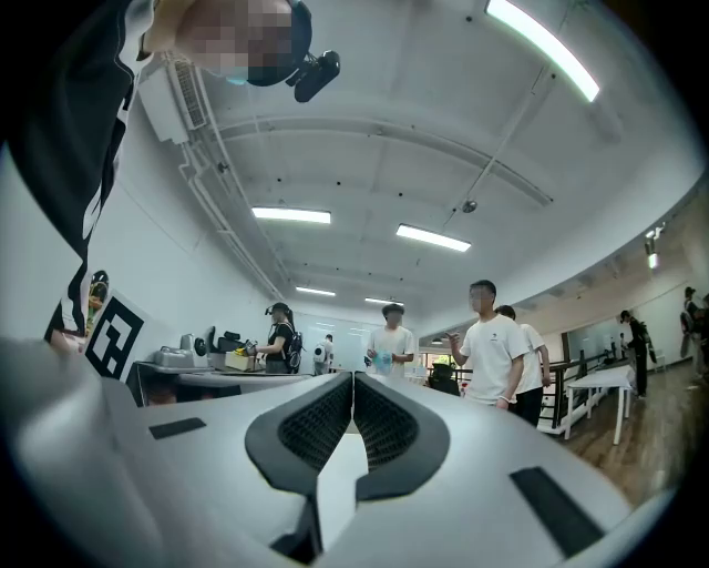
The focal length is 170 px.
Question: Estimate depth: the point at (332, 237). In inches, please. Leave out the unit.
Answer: 152.9

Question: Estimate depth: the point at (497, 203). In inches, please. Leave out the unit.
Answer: 85.3

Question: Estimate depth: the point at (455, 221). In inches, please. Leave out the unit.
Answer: 109.9

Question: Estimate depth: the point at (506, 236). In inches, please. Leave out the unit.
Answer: 101.8

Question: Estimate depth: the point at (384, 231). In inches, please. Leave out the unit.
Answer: 136.6

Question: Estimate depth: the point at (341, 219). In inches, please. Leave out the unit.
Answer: 130.0

